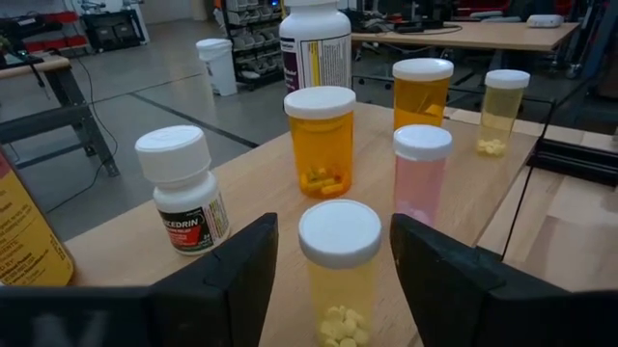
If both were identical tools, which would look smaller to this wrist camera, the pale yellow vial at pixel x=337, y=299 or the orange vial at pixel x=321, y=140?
The orange vial
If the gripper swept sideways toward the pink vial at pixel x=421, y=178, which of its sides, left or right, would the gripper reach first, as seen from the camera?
Left
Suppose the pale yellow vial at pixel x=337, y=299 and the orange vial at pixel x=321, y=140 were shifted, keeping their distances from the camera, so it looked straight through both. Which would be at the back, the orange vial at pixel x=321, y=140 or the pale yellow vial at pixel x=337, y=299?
The orange vial
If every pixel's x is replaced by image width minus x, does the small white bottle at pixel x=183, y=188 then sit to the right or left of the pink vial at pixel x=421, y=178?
Right
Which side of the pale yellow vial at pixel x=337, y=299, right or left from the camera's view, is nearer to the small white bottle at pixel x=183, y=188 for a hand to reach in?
Left
